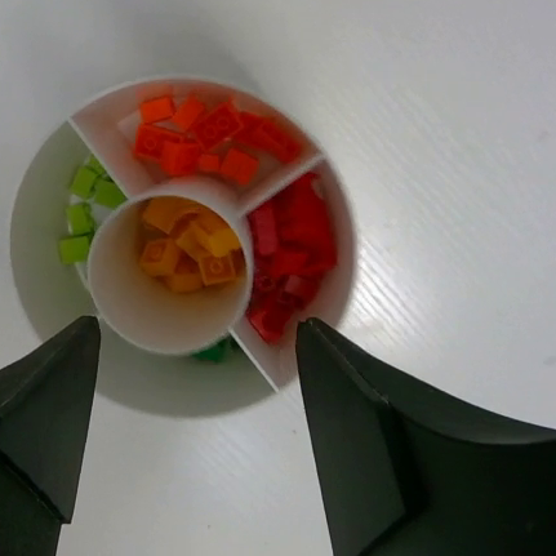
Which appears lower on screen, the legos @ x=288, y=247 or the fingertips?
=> The fingertips
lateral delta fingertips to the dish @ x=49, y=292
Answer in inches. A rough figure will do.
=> 3 left
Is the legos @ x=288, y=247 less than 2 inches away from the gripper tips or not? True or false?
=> False
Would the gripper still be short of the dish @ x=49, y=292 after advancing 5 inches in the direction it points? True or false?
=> False
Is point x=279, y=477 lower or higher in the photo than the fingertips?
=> Lower
